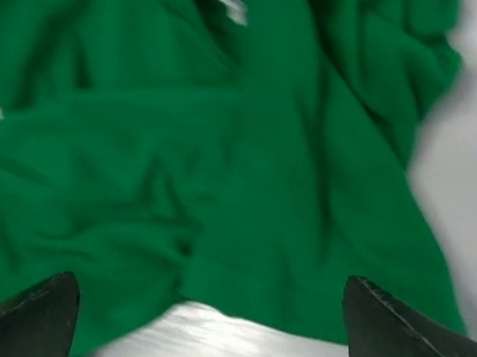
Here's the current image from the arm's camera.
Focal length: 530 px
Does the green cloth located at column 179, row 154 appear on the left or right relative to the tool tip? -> left
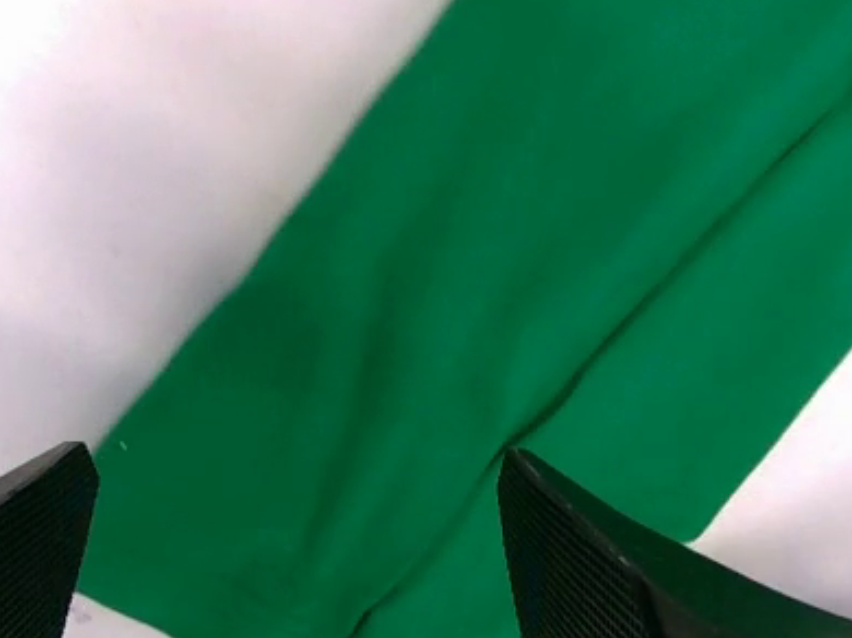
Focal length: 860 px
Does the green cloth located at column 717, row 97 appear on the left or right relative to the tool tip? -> right
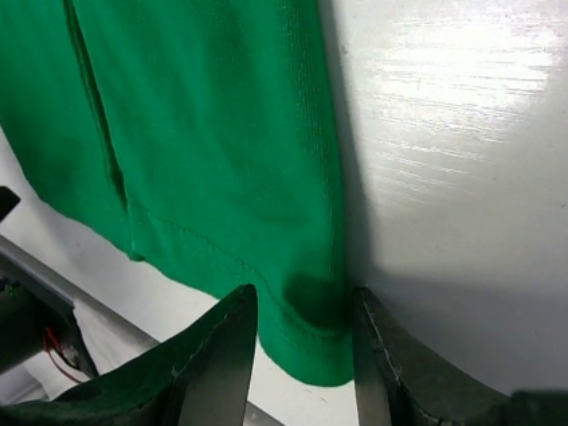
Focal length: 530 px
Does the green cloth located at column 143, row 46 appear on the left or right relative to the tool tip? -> left
